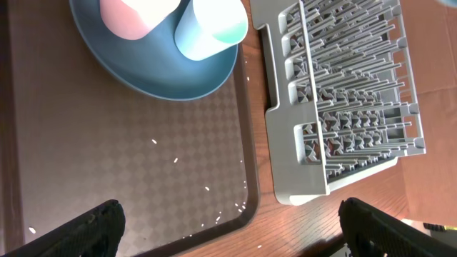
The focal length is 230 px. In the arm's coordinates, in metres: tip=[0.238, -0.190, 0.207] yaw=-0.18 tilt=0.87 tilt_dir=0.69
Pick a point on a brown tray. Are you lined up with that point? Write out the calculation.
Brown tray: at (129, 164)
Spot straight below the gripper: (114, 182)
Error right in the image ≈ 0.014 m
Error up in the image ≈ 0.020 m
Image right, in the arm's axes = (cos(yaw), sin(yaw)) = (cos(-0.18), sin(-0.18)) = (0.984, -0.179)
Image up, in the arm's axes = (-sin(yaw), cos(yaw)) = (0.179, 0.984)
Move = error right × image right + error up × image up = 0.014 × (0.984, -0.179) + 0.020 × (0.179, 0.984) = (0.017, 0.017) m
Goal = tip + move = (0.238, -0.190) + (0.017, 0.017) = (0.255, -0.173) m
Length of the move = √(0.017² + 0.017²) = 0.024 m
Lined up (within 0.02 m)? 0.024 ≥ 0.02, so no
